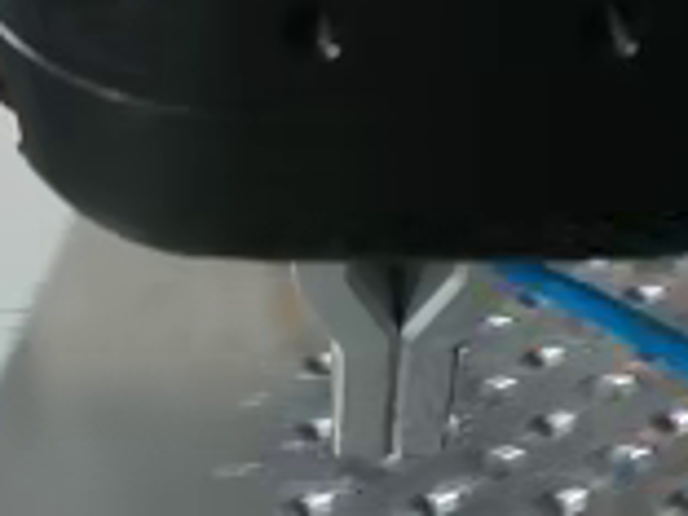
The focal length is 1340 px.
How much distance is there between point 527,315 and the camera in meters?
0.256

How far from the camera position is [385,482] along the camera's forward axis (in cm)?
21.6

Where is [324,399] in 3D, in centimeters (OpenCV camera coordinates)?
(-0.4, 2.5, 23.7)

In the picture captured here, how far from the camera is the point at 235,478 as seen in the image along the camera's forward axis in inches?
8.63

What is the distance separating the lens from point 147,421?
0.769 feet

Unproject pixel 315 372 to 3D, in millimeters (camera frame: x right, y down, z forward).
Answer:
(-5, 21, 244)

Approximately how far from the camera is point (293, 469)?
0.723 ft

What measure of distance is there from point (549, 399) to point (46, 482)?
87 mm

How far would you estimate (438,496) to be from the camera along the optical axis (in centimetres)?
21.3

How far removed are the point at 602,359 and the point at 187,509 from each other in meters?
0.081

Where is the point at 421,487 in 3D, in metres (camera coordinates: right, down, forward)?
(0.013, 0.037, 0.215)

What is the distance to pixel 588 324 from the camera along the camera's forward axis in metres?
0.250

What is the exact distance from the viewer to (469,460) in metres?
0.220

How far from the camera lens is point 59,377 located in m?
0.248
